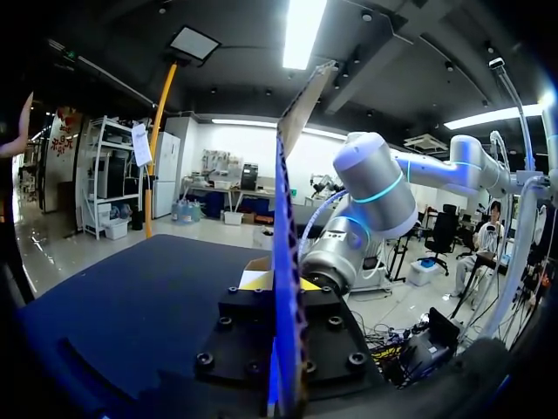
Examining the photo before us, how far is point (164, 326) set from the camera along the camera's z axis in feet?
0.73

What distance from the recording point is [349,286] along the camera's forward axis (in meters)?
0.26

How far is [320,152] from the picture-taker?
4762mm

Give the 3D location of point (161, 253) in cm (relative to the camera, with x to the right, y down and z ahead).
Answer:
(-38.8, 15.9, 49.7)

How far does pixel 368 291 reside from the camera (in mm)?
1679

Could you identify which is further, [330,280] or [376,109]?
[376,109]

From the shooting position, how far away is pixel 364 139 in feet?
0.82

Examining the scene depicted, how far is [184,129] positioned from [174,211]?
7.348 ft

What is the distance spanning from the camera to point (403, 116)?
3747 millimetres

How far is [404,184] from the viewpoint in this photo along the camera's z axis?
9.96 inches

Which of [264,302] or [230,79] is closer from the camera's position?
[264,302]

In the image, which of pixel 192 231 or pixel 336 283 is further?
pixel 192 231

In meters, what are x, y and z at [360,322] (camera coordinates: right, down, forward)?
(0.664, 0.976, 1.194)

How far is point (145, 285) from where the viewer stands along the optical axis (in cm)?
31.2

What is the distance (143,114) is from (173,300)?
198.31 inches

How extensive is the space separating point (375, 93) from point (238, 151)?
3.75 m

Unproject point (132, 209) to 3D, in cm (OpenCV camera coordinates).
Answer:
(-274.5, 7.9, 259.7)

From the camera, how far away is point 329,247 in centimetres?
29.0

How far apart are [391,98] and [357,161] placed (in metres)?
4.42

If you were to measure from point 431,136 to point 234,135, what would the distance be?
5.14m

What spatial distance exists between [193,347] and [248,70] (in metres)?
4.24

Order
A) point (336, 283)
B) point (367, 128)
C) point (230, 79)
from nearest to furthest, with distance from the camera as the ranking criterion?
point (336, 283) → point (230, 79) → point (367, 128)

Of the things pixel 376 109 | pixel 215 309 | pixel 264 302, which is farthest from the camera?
pixel 376 109
